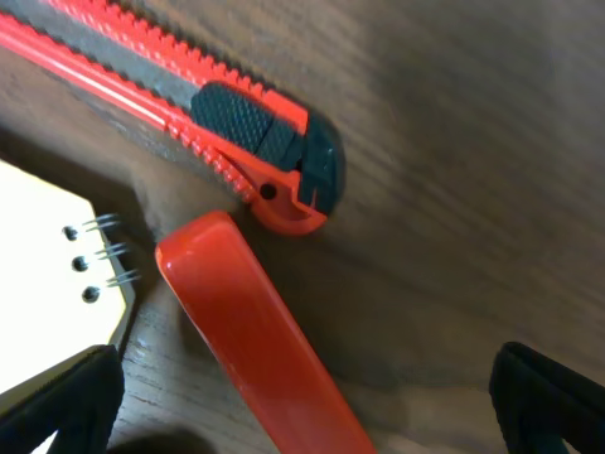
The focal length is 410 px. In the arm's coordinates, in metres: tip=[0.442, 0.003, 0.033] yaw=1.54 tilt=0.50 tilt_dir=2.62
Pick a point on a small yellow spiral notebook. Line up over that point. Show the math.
Small yellow spiral notebook: pixel (20, 295)
Going straight down, the gripper lands at: (296, 365)
Gap right in the image ≈ -0.067 m
Gap up in the image ≈ 0.017 m
Image right, in the arm's axes = (cos(yaw), sin(yaw)) = (cos(1.54), sin(1.54)) = (0.031, 1.000)
Image up, in the arm's axes = (-sin(yaw), cos(yaw)) = (-1.000, 0.031)
Move = gap right · image right + gap up · image up = -0.067 · (0.031, 1.000) + 0.017 · (-1.000, 0.031) = (-0.019, -0.066) m
Goal = tip + move = (0.442, 0.003) + (-0.019, -0.066) = (0.423, -0.063) m
Distance to move = √((-0.019)² + (-0.066)²) = 0.069 m
Lined up already (within 0.02 m)? 0.069 ≥ 0.02, so no
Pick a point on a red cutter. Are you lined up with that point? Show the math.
Red cutter: pixel (264, 140)
Going straight down, the gripper lands at: (296, 365)
Gap right in the image ≈ -0.005 m
Gap up in the image ≈ 0.060 m
Image right, in the arm's axes = (cos(yaw), sin(yaw)) = (cos(1.54), sin(1.54)) = (0.031, 1.000)
Image up, in the arm's axes = (-sin(yaw), cos(yaw)) = (-1.000, 0.031)
Move = gap right · image right + gap up · image up = -0.005 · (0.031, 1.000) + 0.060 · (-1.000, 0.031) = (-0.060, -0.003) m
Goal = tip + move = (0.442, 0.003) + (-0.060, -0.003) = (0.382, 0.000) m
Distance to move = √((-0.060)² + (-0.003)²) = 0.060 m
Lined up (within 0.02 m)? 0.060 ≥ 0.02, so no
